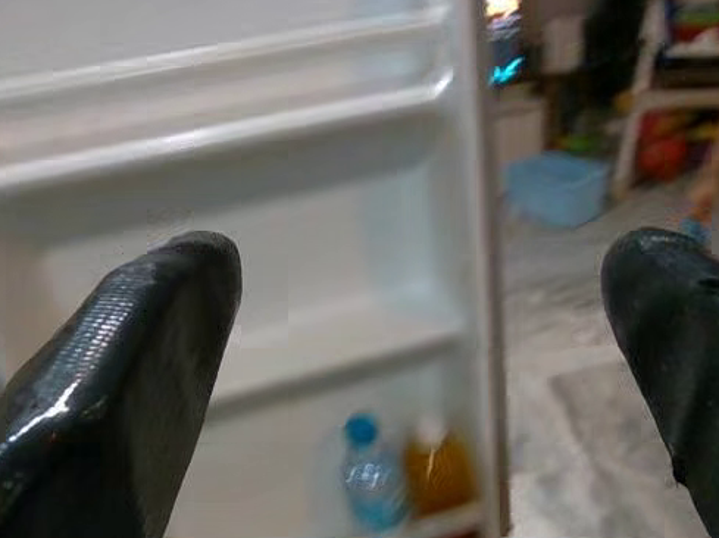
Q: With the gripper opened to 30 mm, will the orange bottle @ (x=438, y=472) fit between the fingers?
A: nope
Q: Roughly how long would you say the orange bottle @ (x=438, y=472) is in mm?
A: 97
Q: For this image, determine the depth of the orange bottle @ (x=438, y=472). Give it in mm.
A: 575
